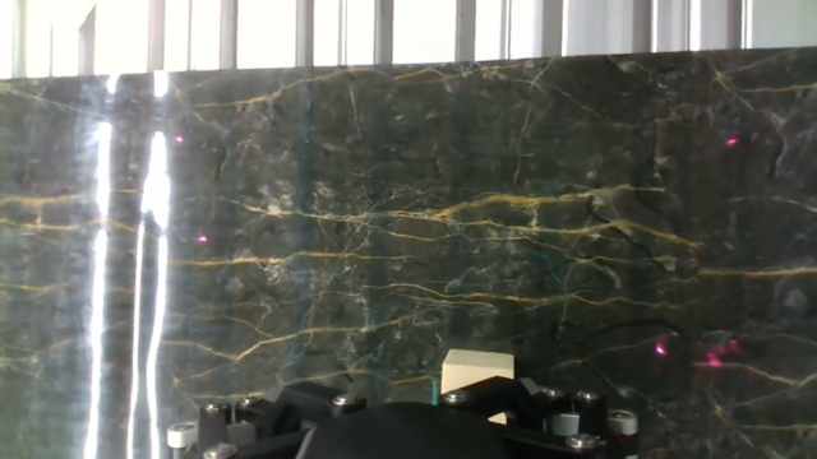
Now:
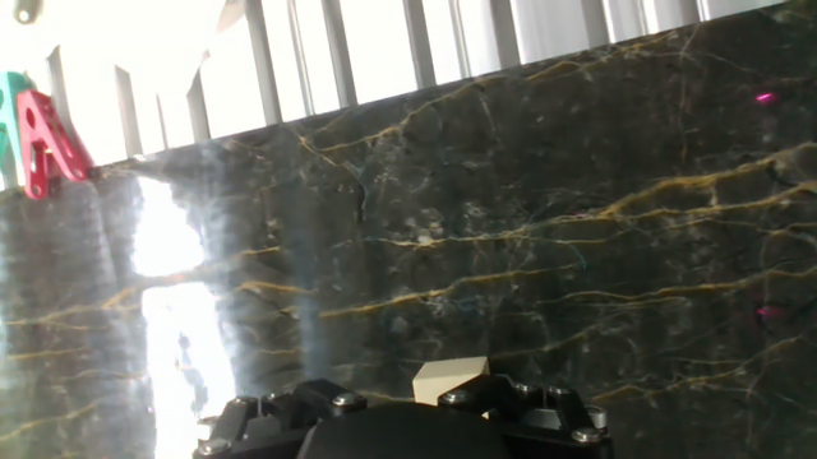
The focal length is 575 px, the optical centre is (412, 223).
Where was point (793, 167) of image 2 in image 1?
[609, 205]
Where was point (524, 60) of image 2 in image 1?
[395, 60]
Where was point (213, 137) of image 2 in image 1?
[96, 73]
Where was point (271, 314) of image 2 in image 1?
[117, 253]
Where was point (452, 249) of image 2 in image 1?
[297, 222]
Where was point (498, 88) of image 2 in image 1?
[367, 81]
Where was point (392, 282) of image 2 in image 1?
[236, 243]
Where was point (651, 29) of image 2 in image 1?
[512, 55]
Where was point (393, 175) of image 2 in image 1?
[256, 142]
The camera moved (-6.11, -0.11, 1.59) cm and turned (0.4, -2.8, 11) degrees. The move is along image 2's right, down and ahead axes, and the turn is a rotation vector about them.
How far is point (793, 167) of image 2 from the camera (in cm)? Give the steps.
Same point in image 1: (609, 205)
Lens distortion: small
Corrected for the turn = (609, 205) rotated by (-0.4, 2.8, -11) degrees = (634, 168)
Shift in x = 634 - 793 = -159 px
Pixels from centre = 634 - 412 = 222 px
Depth = (focal length * move right - pixels from centre * move ahead) / shift = (575 * (-6.11) - 222 * 1.59) / (-159) = (-3513.25 - 352.98) / (-159) = -3866.23 / (-159) = 24.3 cm
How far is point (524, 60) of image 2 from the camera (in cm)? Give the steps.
Same point in image 1: (395, 60)
Lens distortion: small
Corrected for the turn = (395, 60) rotated by (-0.4, 2.8, -11) degrees = (393, 68)
Shift in x = 393 - 524 = -131 px
Pixels from centre = 393 - 412 = -19 px
Depth = (focal length * move right - pixels from centre * move ahead) / shift = (575 * (-6.11) - (-19) * 1.59) / (-131) = (-3513.25 - (-30.21)) / (-131) = -3483.04 / (-131) = 26.6 cm
